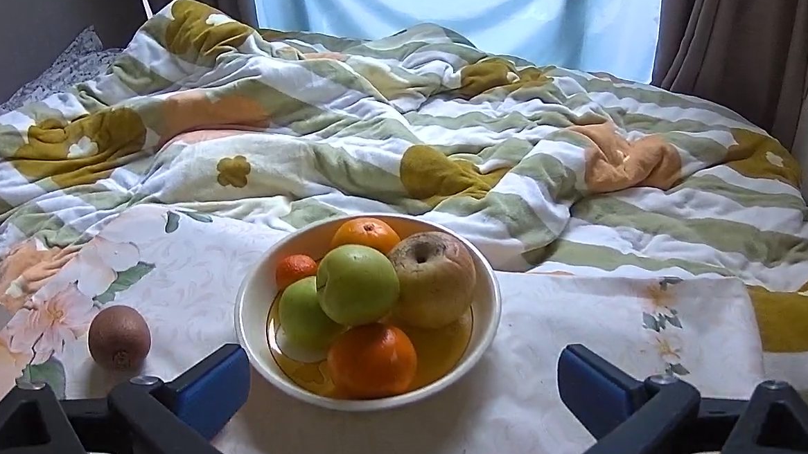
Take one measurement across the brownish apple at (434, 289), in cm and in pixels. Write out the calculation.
Real size ≈ 7.2 cm
Endpoints: (429, 231), (438, 328)
Size in the image = √((438 − 429)² + (328 − 231)²) = 97 px
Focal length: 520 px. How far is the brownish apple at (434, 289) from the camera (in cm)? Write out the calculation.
Depth = focal length × real size / size in the image = 520 × 7.2 / 97 = 38.6 cm
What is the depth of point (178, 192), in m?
0.850
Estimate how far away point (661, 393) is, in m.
0.083
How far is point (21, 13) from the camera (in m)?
1.091
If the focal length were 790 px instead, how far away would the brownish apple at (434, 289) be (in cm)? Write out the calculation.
Depth = focal length × real size / size in the image = 790 × 7.2 / 97 = 58.6 cm
